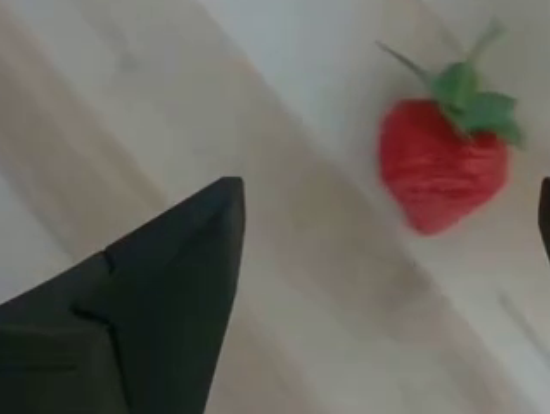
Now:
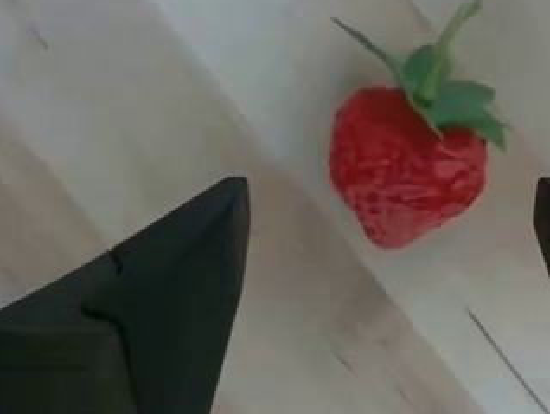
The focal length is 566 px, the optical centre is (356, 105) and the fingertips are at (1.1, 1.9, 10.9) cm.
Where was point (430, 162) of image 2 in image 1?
[461, 160]
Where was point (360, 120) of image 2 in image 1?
[402, 126]
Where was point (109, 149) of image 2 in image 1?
[191, 153]
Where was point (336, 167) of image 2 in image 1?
[382, 165]
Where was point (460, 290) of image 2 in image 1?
[491, 270]
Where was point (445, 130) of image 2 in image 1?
[474, 134]
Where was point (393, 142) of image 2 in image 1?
[430, 144]
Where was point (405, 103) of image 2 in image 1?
[439, 111]
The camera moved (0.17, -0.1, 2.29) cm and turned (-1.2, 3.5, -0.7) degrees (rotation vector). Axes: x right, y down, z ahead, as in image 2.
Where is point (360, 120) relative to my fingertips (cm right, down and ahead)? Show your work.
Match in image 1: (402, 126)
Lens distortion: small
Without the rotation = (402, 126) rotated by (1.2, -3.5, 0.7) degrees = (367, 114)
Shift in x = 367 - 360 = 7 px, too small to triangulate
Depth ≈ 10.8 cm
Right of the camera = (x - centre x) × depth / focal length = (360 - 356) × 10.8 / 566 = 0.1 cm
Down from the camera = (y - centre y) × depth / focal length = (120 - 105) × 10.8 / 566 = 0.3 cm
Offset = (right, down, depth) - fingertips = (0.1, 0.3, 10.8) - (1.1, 1.9, 10.9) = (-1.0, -1.6, -0.1) cm
Is that point where the fingertips would close? maybe
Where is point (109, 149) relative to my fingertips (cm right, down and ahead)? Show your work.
Match in image 1: (191, 153)
Lens distortion: small
Without the rotation = (191, 153) rotated by (1.2, -3.5, 0.7) degrees = (153, 140)
Shift in x = 153 - 109 = 44 px
Pixels from centre = 153 - 356 = -203 px
Depth = (focal length × move right - pixels from centre × move ahead) / shift = (566 × 0.17 - (-203) × 2.29) / 44 = (96.22 - (-464.87)) / 44 = 561.09 / 44 = 12.8 cm
Right of the camera = (x - centre x) × depth / focal length = (109 - 356) × 12.8 / 566 = -5.6 cm
Down from the camera = (y - centre y) × depth / focal length = (149 - 105) × 12.8 / 566 = 1.0 cm
Offset = (right, down, depth) - fingertips = (-5.6, 1.0, 12.8) - (1.1, 1.9, 10.9) = (-6.7, -0.9, 1.9) cm
Is that point where the fingertips would close? no
